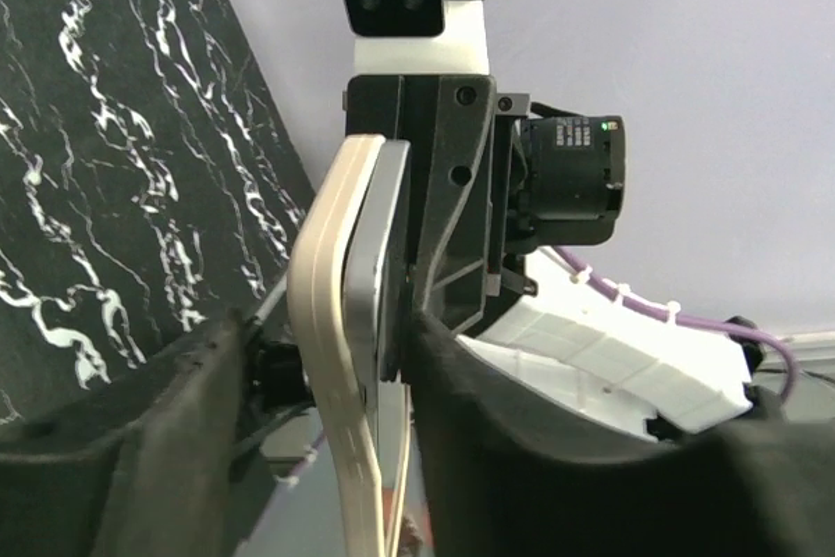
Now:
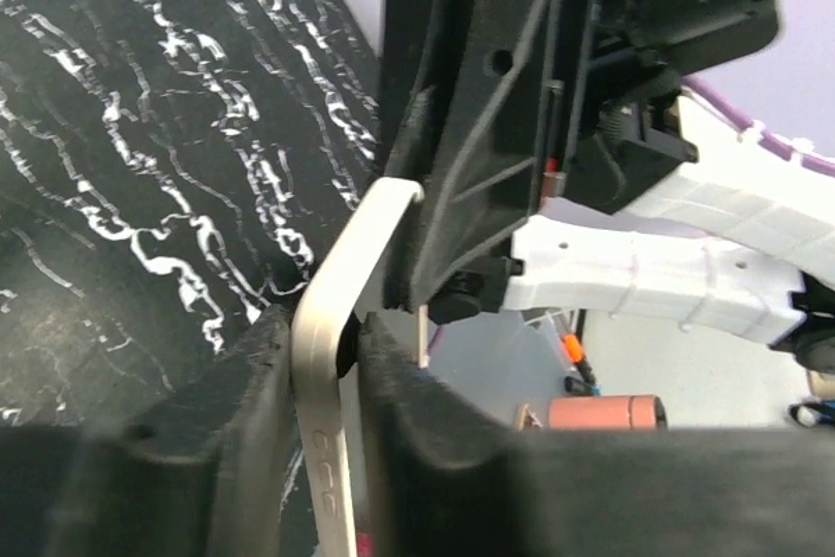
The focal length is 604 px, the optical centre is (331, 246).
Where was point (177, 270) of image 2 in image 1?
[77, 344]
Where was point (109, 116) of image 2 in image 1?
[30, 178]
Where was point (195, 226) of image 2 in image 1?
[101, 299]
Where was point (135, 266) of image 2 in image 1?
[34, 336]
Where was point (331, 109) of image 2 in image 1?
[249, 198]
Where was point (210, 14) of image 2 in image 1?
[145, 93]
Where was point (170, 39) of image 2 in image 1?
[103, 111]
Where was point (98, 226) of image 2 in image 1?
[0, 290]
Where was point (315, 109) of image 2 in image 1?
[233, 196]
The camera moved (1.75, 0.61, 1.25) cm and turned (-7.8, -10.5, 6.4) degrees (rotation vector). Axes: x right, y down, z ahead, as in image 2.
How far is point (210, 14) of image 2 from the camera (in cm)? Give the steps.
In image 1: (145, 93)
Lens distortion: small
With the camera's turn undone = (145, 93) rotated by (7.8, 10.5, -6.4) degrees = (235, 26)
Disparity in x = 235 − 210 = 25 px
Pixels from centre = 235 − 331 = -96 px
Depth = (focal length × move right − pixels from centre × move ahead) ÷ disparity = (604 × 1.75 − (-96) × 1.25) ÷ 25 = (1057 − (-120)) ÷ 25 = 1177 ÷ 25 = 47.1 cm
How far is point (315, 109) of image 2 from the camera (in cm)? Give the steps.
In image 1: (233, 196)
Lens distortion: small
With the camera's turn undone = (233, 196) rotated by (7.8, 10.5, -6.4) degrees = (334, 118)
Disparity in x = 334 − 315 = 19 px
Pixels from centre = 334 − 331 = 3 px
Depth = (focal length × move right − pixels from centre × move ahead) ÷ disparity = (604 × 1.75 − 3 × 1.25) ÷ 19 = (1057 − 3.75) ÷ 19 = 1053.25 ÷ 19 = 55.4 cm
